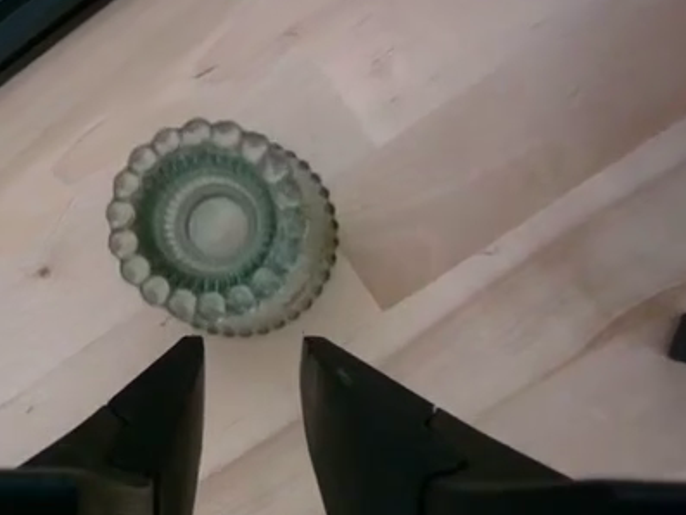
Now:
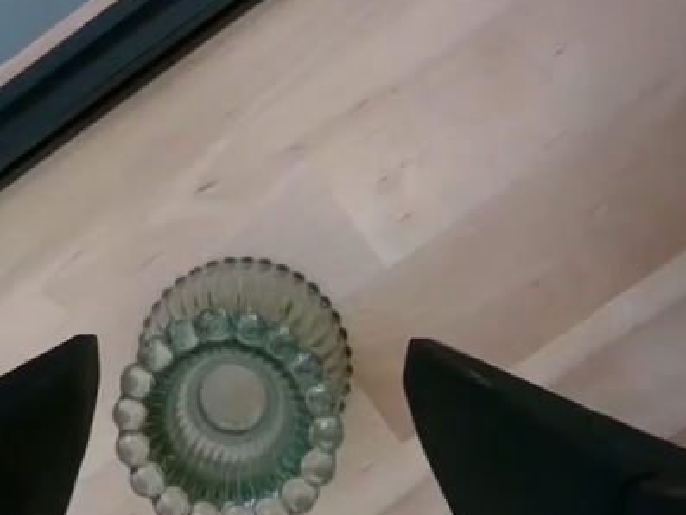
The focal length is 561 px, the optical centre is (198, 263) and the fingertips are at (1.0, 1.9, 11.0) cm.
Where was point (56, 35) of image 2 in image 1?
out of view
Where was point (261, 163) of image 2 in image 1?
[258, 48]
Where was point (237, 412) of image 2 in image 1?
[224, 241]
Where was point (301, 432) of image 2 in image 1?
[271, 239]
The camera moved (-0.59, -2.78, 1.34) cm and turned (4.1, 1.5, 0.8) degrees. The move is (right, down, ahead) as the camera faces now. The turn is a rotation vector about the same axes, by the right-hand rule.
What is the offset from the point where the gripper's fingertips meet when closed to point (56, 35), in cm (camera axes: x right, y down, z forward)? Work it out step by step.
Match in image 1: out of view, so can't triangulate
Depth ≈ 18.3 cm
Right of the camera = (x − centre x) × depth / focal length = (56 − 198) × 18.3 / 561 = -4.6 cm
Down from the camera = (y − centre y) × depth / focal length = (35 − 263) × 18.3 / 561 = -7.4 cm
From the fingertips = (right, down, depth) − fingertips = (-4.6, -7.4, 18.3) − (1.0, 1.9, 11.0) = (-5.6, -9.3, 7.3) cm
If I closed now, would that point be between the fingertips? no
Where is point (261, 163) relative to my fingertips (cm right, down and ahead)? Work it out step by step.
Match in image 1: (258, 48)
Lens distortion: small
Corrected for the turn = (258, 48) rotated by (-4.1, -1.5, -0.8) degrees = (239, 93)
Shift in y = 93 − 163 = -70 px
Pixels from centre = 93 − 263 = -170 px
Depth = (focal length × move down − pixels from centre × move ahead) / shift = (561 × (-2.78) − (-170) × 1.34) / (-70) = (-1559.58 − (-227.8)) / (-70) = -1331.78 / (-70) = 19.0 cm
Right of the camera = (x − centre x) × depth / focal length = (261 − 198) × 19.0 / 561 = 2.1 cm
Down from the camera = (y − centre y) × depth / focal length = (163 − 263) × 19.0 / 561 = -3.4 cm
From the fingertips = (right, down, depth) − fingertips = (2.1, -3.4, 19.0) − (1.0, 1.9, 11.0) = (1.1, -5.3, 8.0) cm
If I closed now, would that point be between the fingertips? no
